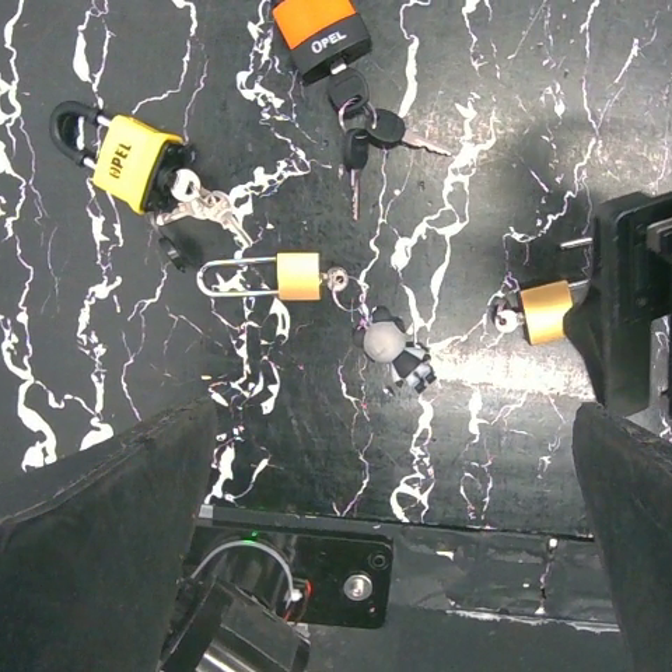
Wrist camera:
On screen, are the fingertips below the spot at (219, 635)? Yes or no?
no

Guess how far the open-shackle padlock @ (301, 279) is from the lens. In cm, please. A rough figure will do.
around 38 centimeters

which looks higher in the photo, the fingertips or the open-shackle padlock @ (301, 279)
the open-shackle padlock @ (301, 279)

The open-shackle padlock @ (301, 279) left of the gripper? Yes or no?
yes

